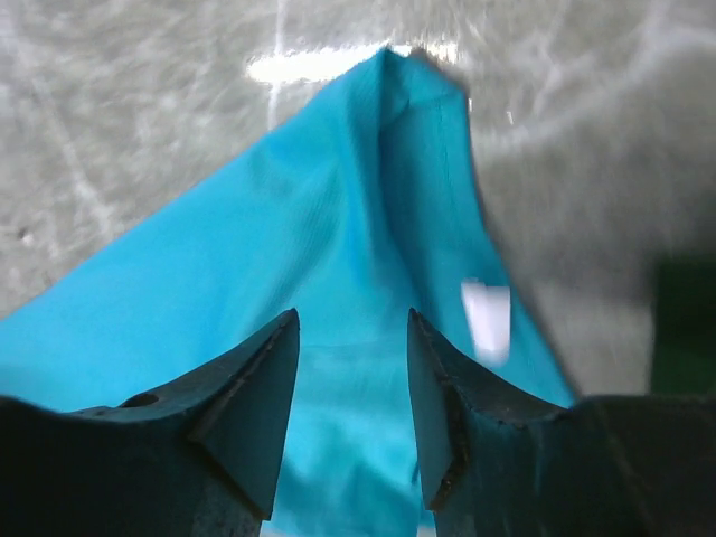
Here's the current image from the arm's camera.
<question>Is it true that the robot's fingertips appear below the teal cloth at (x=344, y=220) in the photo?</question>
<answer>Yes.</answer>
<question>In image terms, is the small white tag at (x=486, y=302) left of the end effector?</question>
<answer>No</answer>
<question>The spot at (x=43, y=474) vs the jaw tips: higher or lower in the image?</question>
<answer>The spot at (x=43, y=474) is lower in the image.</answer>
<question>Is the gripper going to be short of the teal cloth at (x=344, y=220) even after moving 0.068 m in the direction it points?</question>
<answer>No</answer>
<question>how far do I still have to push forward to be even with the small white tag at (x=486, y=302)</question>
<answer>Roughly 13 mm ahead of the tips.</answer>
